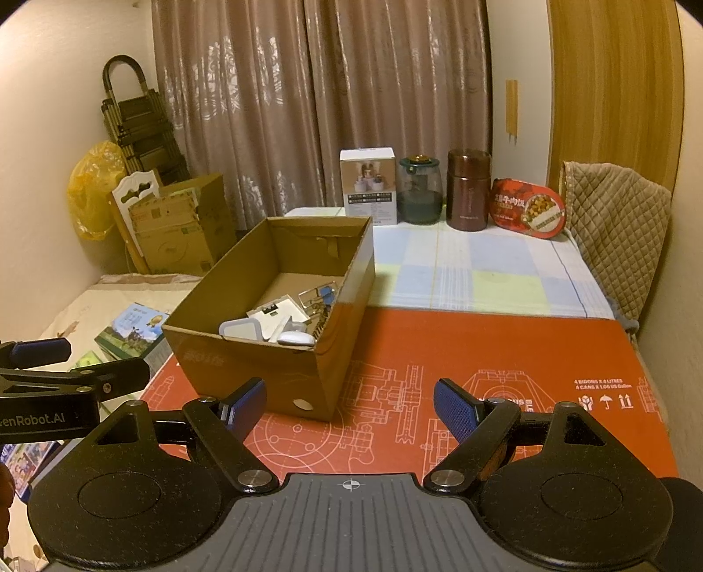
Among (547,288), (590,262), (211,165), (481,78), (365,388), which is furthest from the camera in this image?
(211,165)

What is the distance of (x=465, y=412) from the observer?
9.9cm

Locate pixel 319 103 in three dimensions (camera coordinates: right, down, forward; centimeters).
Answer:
(-15.7, -100.1, 141.6)

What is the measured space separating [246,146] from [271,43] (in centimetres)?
62.7

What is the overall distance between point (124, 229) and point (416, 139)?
1.500 metres

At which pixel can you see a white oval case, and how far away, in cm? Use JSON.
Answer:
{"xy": [297, 338], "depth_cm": 33.2}

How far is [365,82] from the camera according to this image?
4.576ft

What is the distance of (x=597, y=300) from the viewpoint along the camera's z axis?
1.702ft

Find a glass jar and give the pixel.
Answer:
(421, 189)

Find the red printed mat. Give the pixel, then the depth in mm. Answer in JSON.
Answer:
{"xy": [483, 352], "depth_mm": 465}

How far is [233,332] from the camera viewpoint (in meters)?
0.473

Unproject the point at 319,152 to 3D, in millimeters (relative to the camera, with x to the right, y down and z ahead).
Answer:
(-170, -813, 1634)

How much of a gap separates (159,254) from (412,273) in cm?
122.6

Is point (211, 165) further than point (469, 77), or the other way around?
point (211, 165)

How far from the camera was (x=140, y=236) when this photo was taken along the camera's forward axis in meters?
1.280

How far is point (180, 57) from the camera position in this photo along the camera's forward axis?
135.8 cm

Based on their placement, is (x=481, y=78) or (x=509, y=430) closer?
(x=509, y=430)

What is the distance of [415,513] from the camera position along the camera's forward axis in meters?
0.048

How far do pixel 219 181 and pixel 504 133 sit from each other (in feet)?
4.115

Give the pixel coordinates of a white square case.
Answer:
(240, 330)

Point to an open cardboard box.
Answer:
(264,374)

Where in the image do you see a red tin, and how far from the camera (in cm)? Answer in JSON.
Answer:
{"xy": [527, 209], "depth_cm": 71.6}

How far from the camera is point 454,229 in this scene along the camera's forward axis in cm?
78.7
